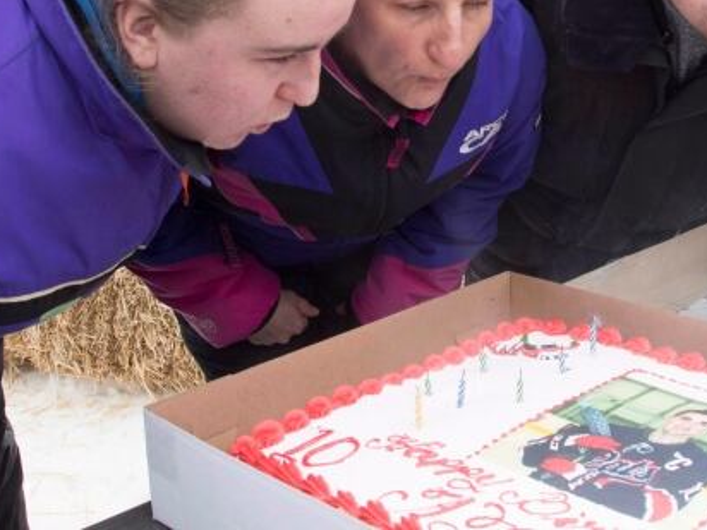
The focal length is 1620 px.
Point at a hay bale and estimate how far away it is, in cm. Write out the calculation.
Location: (110, 342)
Edge pixels: (7, 338), (186, 349)
Apparent size = √((186 - 7)² + (349 - 338)²) = 179 px
Real size ≈ 33.7 cm
Distance = focal length · real size / apparent size = 1620 · 33.7 / 179 = 305.0 cm
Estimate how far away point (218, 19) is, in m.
1.425
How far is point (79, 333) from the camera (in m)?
3.052
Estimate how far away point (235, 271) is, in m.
1.894
